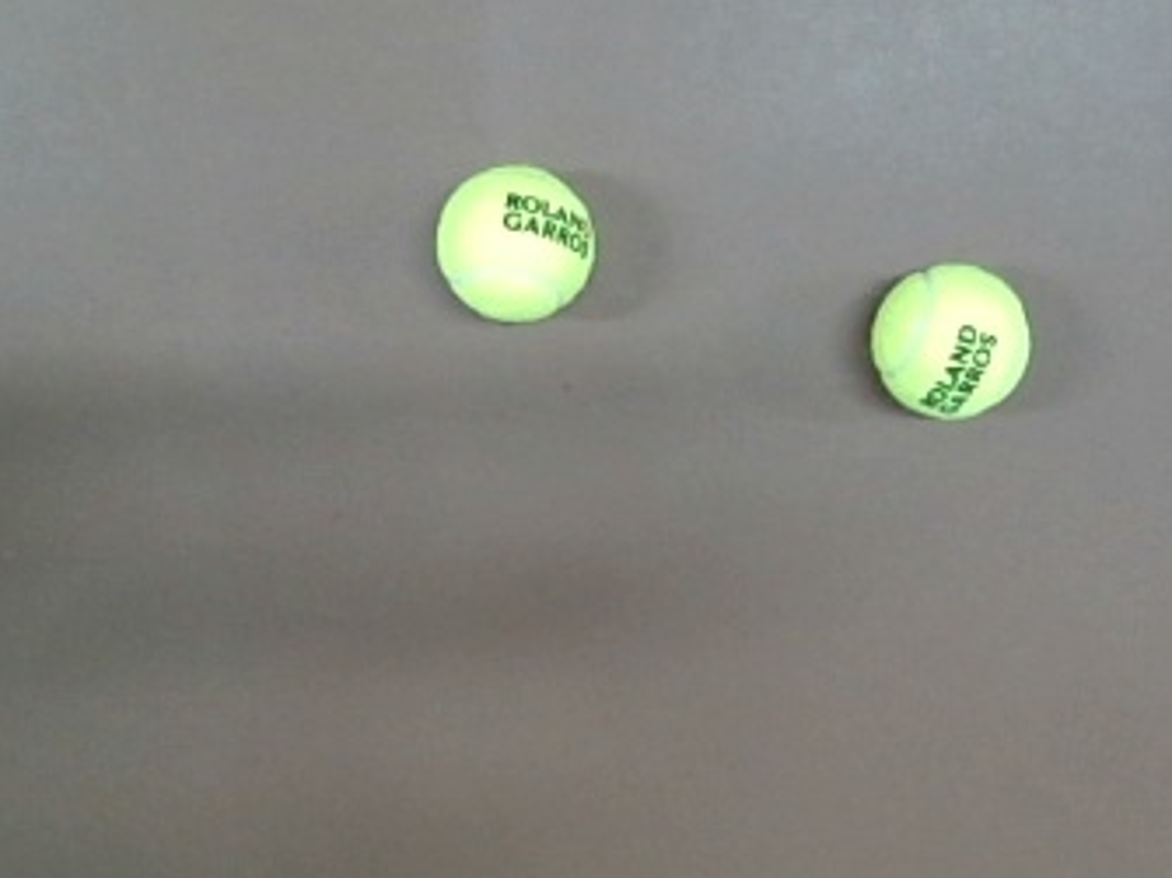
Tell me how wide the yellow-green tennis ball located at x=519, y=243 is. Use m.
0.065
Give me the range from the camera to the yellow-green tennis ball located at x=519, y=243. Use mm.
569
